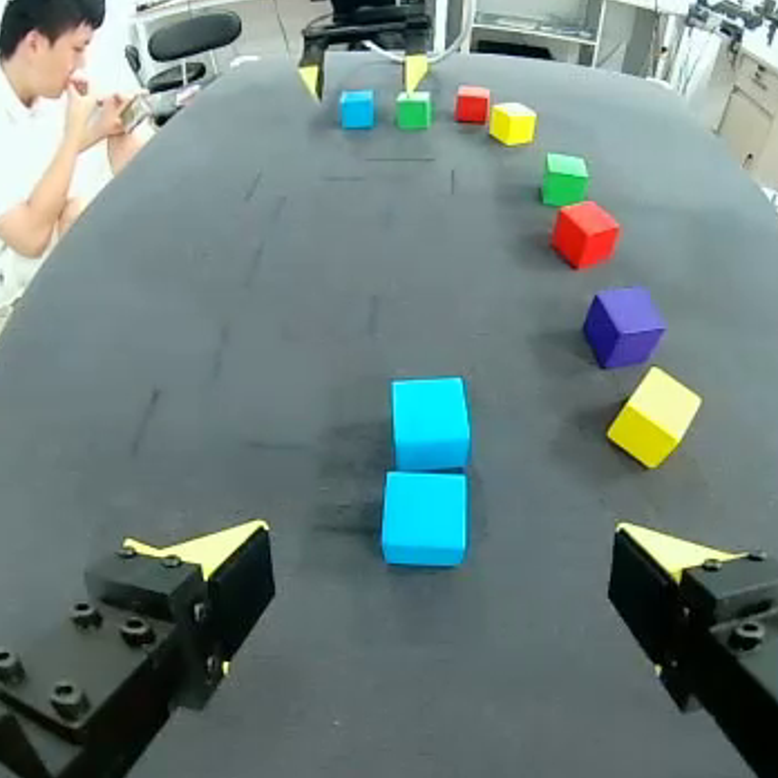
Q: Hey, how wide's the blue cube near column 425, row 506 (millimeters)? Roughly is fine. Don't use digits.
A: Thirty-one millimetres
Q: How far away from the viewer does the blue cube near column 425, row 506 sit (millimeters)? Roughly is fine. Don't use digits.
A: One hundred seventy-one millimetres
